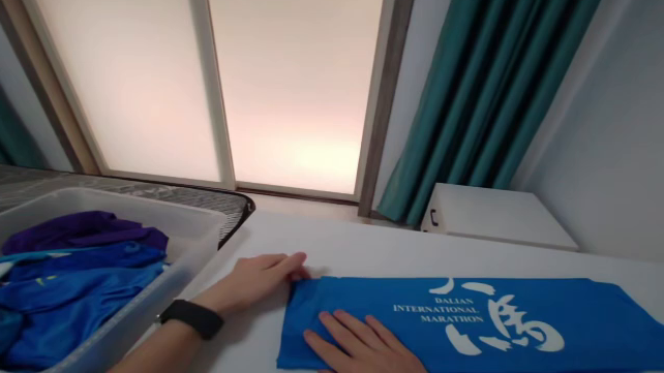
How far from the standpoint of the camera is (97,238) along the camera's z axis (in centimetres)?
52.9

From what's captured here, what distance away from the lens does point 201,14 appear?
1.32 m

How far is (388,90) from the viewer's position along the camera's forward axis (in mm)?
1299

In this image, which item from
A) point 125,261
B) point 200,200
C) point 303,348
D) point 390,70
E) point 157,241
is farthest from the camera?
point 390,70

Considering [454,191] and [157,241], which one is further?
[454,191]

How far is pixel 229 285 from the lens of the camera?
1.256 ft

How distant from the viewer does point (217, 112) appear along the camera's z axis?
1669 mm

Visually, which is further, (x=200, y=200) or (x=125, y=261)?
(x=200, y=200)

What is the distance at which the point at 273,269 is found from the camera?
414 millimetres

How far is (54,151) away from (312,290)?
241.0cm

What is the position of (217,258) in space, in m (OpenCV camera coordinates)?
(-0.176, 0.145, 0.526)

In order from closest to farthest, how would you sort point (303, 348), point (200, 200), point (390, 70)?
1. point (303, 348)
2. point (200, 200)
3. point (390, 70)

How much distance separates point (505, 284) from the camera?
48.0cm

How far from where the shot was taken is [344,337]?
1.232ft

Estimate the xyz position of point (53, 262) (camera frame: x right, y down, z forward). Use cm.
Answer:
(-36.9, 13.2, 46.5)

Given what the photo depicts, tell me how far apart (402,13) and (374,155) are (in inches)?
30.24

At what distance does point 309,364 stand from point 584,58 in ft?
4.91

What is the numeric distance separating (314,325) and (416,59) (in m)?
1.17

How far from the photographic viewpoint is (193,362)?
342mm

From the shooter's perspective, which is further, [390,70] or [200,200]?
[390,70]

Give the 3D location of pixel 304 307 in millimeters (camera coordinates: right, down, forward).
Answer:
(-33, 200, 424)

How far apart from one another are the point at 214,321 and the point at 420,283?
0.27 metres

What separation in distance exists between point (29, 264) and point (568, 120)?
1643mm
